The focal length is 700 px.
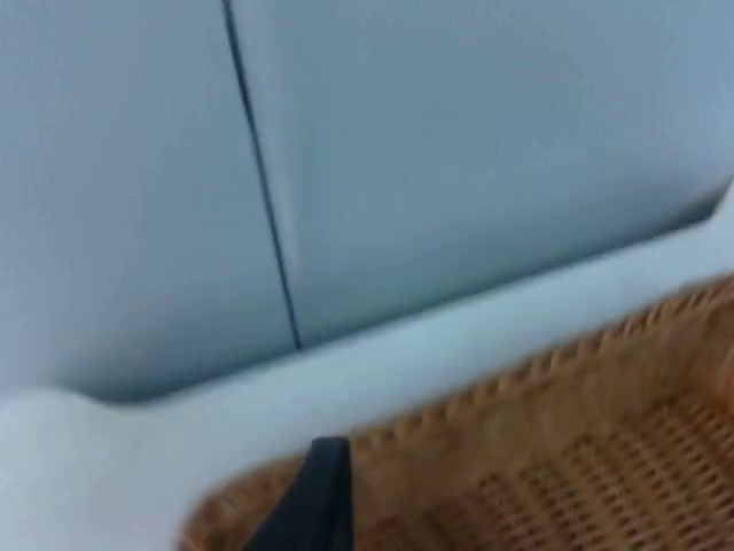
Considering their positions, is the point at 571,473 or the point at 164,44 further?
the point at 571,473

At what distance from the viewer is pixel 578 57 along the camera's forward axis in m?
0.330

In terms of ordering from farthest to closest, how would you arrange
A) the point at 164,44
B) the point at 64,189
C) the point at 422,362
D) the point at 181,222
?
1. the point at 422,362
2. the point at 181,222
3. the point at 64,189
4. the point at 164,44

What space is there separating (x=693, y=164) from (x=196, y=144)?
32.7 cm

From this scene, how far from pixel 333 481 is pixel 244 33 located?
189 millimetres

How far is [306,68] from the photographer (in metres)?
0.276

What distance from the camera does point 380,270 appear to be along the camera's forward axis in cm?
42.9

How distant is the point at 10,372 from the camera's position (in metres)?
0.355

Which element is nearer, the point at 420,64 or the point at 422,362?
the point at 420,64

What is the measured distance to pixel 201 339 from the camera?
15.80 inches

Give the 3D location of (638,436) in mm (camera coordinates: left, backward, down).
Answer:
(-127, -338, 71)

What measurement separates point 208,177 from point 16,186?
0.071 meters

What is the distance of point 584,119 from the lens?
37.5 centimetres

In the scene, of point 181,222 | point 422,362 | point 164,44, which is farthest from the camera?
point 422,362

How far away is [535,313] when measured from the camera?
1.259ft

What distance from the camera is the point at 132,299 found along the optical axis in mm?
347

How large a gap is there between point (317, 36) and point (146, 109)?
0.227ft

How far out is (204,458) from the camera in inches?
13.27

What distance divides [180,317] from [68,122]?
0.150 metres

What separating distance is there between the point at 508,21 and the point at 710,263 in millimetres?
195

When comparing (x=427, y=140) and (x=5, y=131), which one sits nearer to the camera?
(x=5, y=131)

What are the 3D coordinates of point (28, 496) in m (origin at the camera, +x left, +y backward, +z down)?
(0.159, -0.329, 0.097)

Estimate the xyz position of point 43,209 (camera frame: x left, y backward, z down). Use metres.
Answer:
(0.127, -0.275, -0.030)
